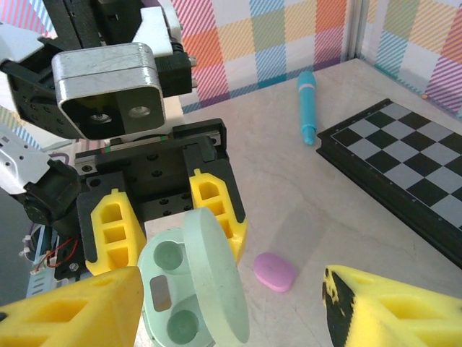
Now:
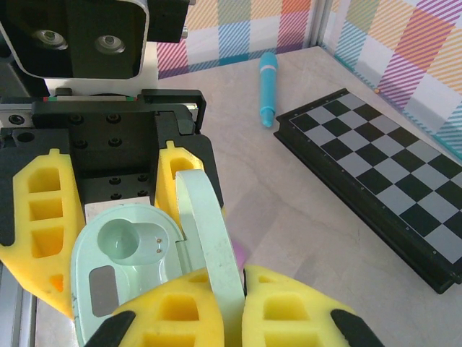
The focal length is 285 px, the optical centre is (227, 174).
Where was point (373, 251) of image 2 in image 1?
[433, 266]
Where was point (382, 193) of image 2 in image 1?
[438, 204]
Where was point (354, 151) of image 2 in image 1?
[402, 162]
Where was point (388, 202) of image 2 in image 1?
[445, 213]
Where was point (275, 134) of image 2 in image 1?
[317, 150]
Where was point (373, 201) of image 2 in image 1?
[427, 213]
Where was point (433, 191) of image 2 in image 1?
out of view
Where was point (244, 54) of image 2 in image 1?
[282, 75]
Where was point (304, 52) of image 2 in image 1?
[343, 66]
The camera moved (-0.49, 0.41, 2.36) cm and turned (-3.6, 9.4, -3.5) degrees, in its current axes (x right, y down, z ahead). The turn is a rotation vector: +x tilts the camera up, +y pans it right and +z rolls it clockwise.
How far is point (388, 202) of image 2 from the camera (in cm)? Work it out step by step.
Match in image 1: (445, 213)
Lens distortion: small
Without the rotation = (445, 213) rotated by (3.6, -9.4, 3.5) degrees = (376, 202)
Disparity in x = 376 - 388 = -12 px
Pixels from centre = 376 - 227 = 149 px
Depth = (focal length × move right - pixels from centre × move ahead) / disparity = (285 × (-0.49) - 149 × 2.36) / (-12) = (-139.65 - 351.64) / (-12) = -491.29 / (-12) = 40.9 cm
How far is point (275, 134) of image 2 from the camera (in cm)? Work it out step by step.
Match in image 1: (317, 150)
Lens distortion: small
Without the rotation = (317, 150) rotated by (3.6, -9.4, 3.5) degrees = (270, 137)
Disparity in x = 270 - 275 = -5 px, too small to triangulate
Estimated depth ≈ 55.2 cm
